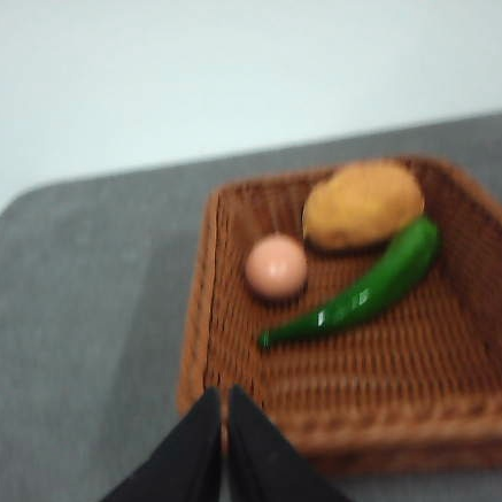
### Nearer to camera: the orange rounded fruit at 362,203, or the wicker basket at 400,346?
the wicker basket

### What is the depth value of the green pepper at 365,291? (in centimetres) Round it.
32 centimetres

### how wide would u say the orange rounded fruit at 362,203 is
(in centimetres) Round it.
9 centimetres

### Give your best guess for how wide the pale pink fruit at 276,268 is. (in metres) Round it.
0.04 metres

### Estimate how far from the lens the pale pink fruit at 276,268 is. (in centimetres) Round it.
35 centimetres

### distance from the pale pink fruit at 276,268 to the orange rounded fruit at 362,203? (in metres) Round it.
0.08 metres

